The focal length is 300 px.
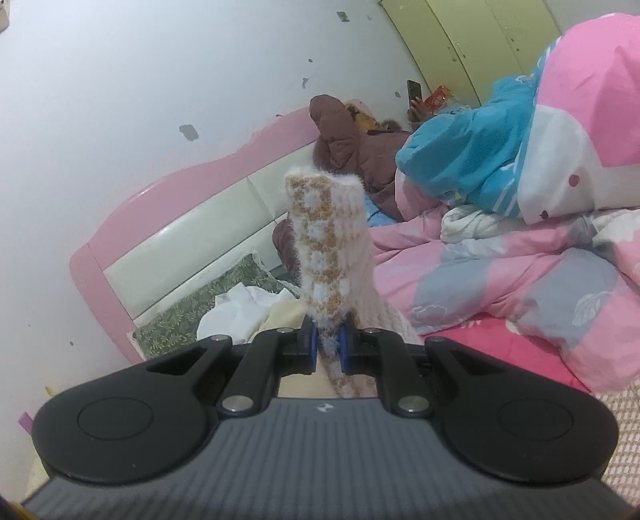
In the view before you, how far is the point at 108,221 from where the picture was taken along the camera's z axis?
0.80 m

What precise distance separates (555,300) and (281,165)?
1048 millimetres

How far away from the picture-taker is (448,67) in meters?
1.59

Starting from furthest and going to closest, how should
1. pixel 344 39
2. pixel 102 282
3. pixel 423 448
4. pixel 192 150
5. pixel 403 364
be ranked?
pixel 344 39
pixel 192 150
pixel 102 282
pixel 403 364
pixel 423 448

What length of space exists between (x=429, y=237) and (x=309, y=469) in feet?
2.29

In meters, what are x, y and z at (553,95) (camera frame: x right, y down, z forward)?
(0.348, -0.240, 0.311)

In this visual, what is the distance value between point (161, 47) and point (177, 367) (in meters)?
1.37

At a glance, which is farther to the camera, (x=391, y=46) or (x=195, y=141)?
(x=391, y=46)

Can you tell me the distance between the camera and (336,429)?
0.05 meters

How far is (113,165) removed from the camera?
2.710 ft

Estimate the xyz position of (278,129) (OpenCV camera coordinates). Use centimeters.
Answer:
(-20.3, -50.5, 115.4)

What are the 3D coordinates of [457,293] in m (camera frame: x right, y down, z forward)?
(0.225, 0.073, 0.480)

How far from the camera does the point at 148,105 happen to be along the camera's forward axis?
2.917 feet

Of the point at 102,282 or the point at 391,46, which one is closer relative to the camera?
the point at 102,282

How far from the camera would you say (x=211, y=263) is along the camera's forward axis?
37.89 inches

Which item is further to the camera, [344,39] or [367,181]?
[344,39]

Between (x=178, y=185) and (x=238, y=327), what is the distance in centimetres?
68.2

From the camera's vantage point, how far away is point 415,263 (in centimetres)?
60.1

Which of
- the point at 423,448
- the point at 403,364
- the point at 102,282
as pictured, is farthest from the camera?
the point at 102,282

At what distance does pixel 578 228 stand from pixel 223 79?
51.24 inches

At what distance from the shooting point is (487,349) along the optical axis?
42.5 cm

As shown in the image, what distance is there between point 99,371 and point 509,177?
4.371 feet

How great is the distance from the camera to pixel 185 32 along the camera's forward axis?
36.92 inches
